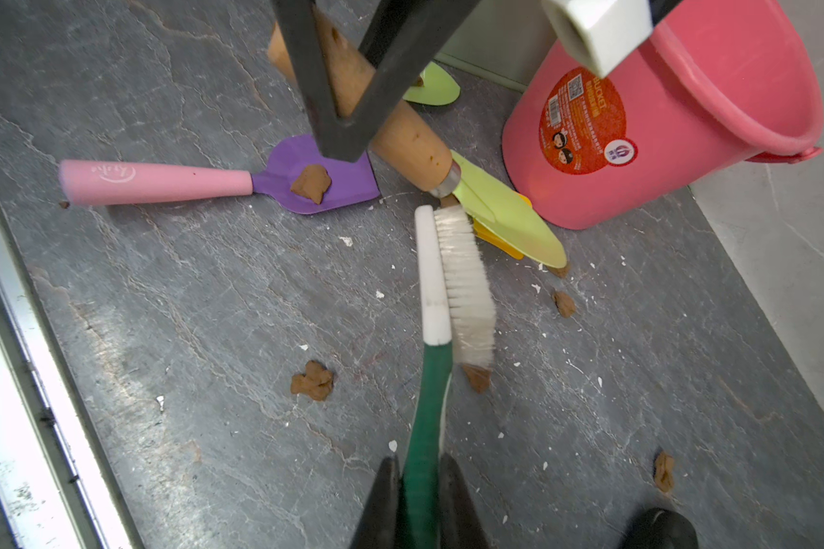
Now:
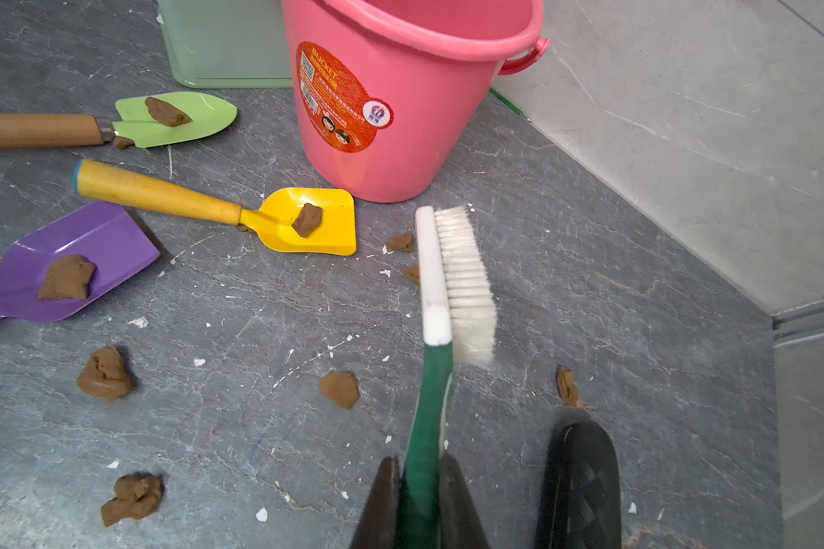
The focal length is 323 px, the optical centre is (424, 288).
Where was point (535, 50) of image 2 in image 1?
[799, 154]
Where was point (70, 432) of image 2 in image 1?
[283, 306]
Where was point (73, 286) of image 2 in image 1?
[316, 191]
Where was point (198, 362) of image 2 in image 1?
[379, 294]
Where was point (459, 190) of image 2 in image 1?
[617, 240]
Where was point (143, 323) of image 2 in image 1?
[349, 242]
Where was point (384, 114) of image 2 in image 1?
[626, 155]
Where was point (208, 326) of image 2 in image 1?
[393, 267]
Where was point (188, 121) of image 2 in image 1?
[420, 85]
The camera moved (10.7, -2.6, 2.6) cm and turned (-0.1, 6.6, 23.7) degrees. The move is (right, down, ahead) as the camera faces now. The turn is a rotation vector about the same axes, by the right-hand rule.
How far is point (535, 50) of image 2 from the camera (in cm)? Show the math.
Same point in image 1: (799, 154)
Lens distortion: small, but non-square pixels can throw off triangulation
Estimated depth ~ 24.5 cm
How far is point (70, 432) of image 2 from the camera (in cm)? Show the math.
Same point in image 1: (283, 306)
Lens distortion: small, but non-square pixels can throw off triangulation
Estimated depth ~ 20.8 cm
